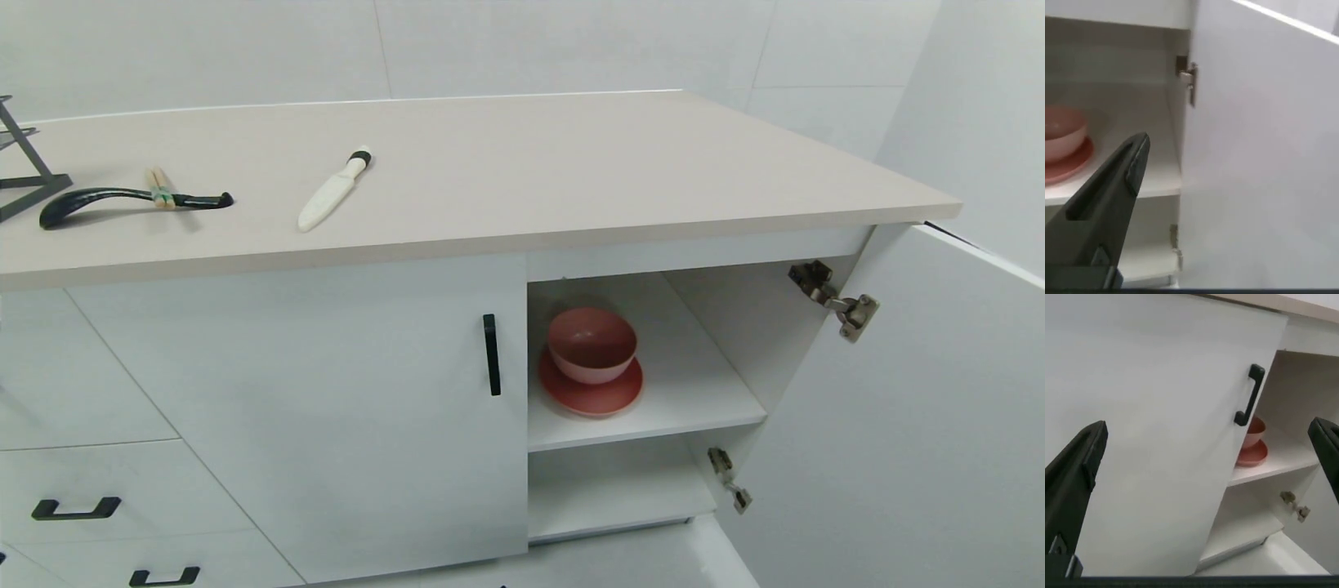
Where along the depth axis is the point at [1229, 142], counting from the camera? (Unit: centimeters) about 27.4 cm
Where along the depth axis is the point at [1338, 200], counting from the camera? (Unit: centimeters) about 14.2 cm
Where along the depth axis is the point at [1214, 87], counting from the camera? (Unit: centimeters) about 29.1 cm
